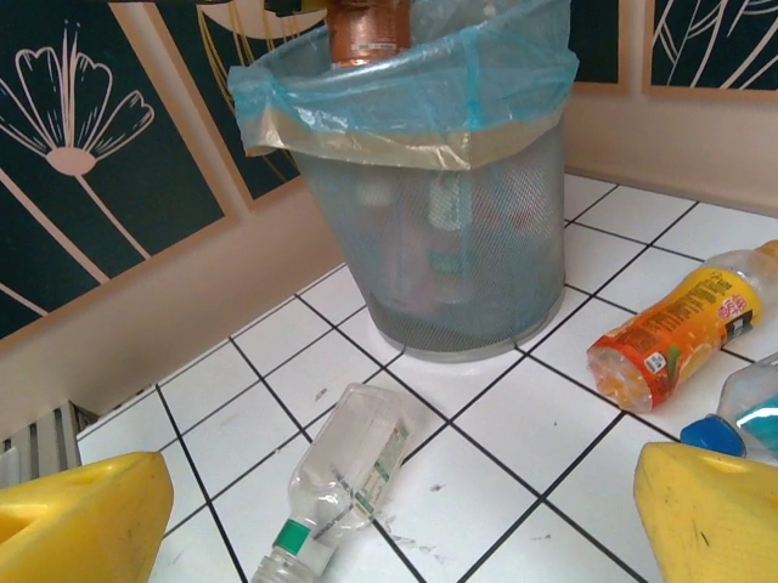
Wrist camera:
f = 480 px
[request] For the fingertips, which is closer: the bottle seen at [647, 357] or the bin seen at [428, 151]?
[reply] The closer one is the bin.
